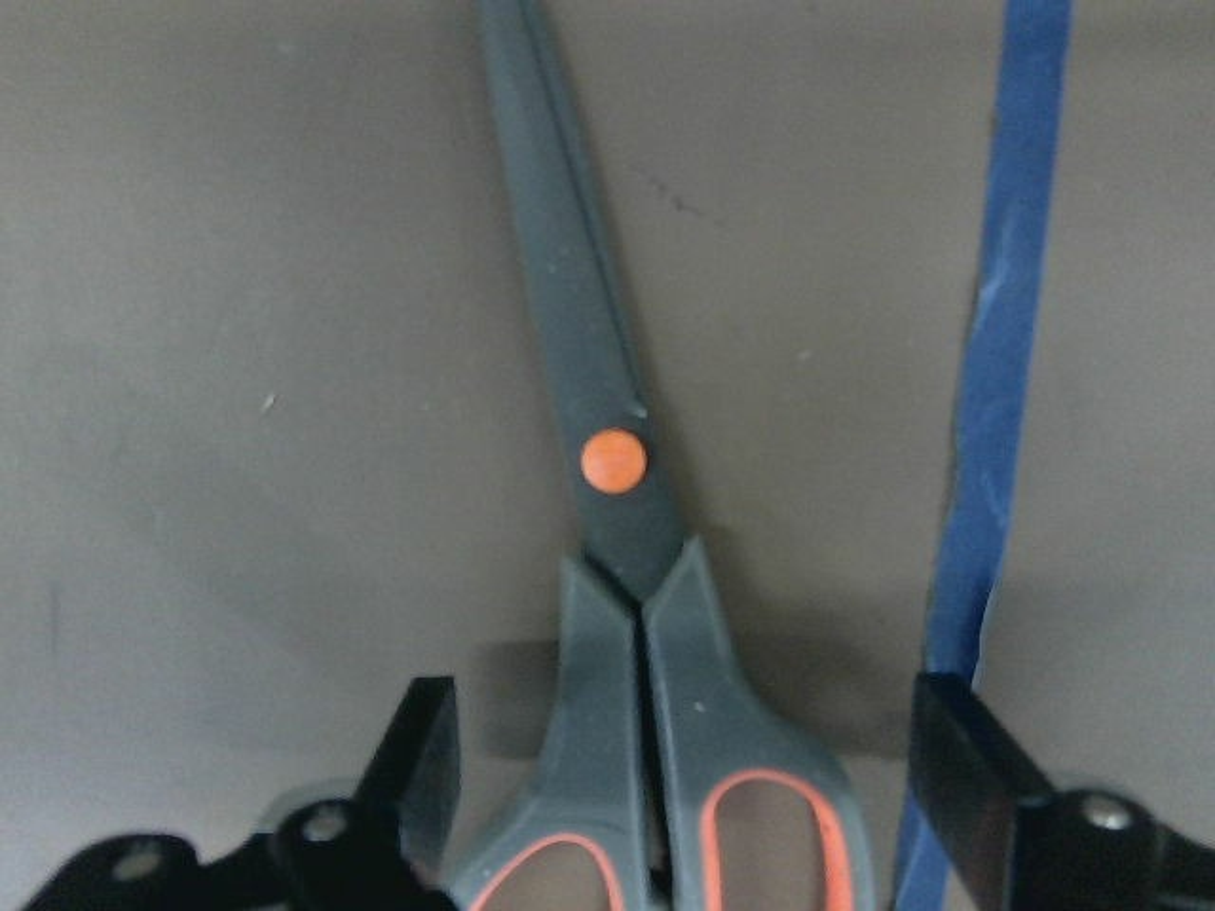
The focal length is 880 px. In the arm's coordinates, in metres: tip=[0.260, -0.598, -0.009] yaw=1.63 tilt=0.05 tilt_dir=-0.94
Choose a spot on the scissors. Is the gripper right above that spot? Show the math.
Scissors: pixel (655, 701)
Where the gripper would land: (680, 773)
Error right in the image ≈ -0.005 m
Error up in the image ≈ 0.020 m
Image right, in the arm's axes = (cos(yaw), sin(yaw)) = (cos(1.63), sin(1.63)) = (-0.059, 0.998)
Image up, in the arm's axes = (-sin(yaw), cos(yaw)) = (-0.998, -0.059)
Move = error right × image right + error up × image up = -0.005 × (-0.059, 0.998) + 0.020 × (-0.998, -0.059) = (-0.020, -0.006) m
New position = tip + move = (0.260, -0.598) + (-0.020, -0.006) = (0.240, -0.604) m
Distance to move = √((-0.020)² + (-0.006)²) = 0.021 m
Lined up (within 0.02 m)? 0.021 ≥ 0.02, so no
